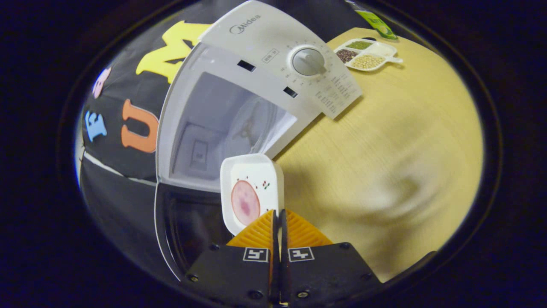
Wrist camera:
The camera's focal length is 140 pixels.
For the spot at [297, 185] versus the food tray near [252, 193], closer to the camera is the food tray near [252, 193].
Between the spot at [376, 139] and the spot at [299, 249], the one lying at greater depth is the spot at [376, 139].
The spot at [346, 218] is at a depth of 14 centimeters.
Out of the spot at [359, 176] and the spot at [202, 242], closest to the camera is the spot at [359, 176].
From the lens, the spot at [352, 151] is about 17 centimeters away.
